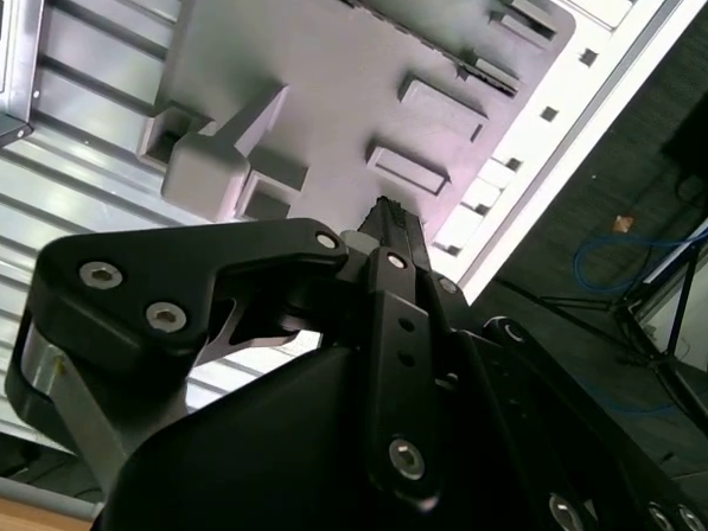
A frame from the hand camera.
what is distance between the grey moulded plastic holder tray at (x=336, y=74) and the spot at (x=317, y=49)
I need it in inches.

0.7 inches or so.

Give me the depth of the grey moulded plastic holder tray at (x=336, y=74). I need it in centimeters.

I'd say 29.5 centimeters.

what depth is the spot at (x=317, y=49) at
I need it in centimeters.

Approximately 28.8 centimeters.

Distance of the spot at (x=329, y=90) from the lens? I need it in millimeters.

The spot at (x=329, y=90) sits about 301 millimeters away.

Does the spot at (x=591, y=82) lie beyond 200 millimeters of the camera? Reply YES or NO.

YES

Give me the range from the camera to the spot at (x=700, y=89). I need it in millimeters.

Approximately 1052 millimeters.

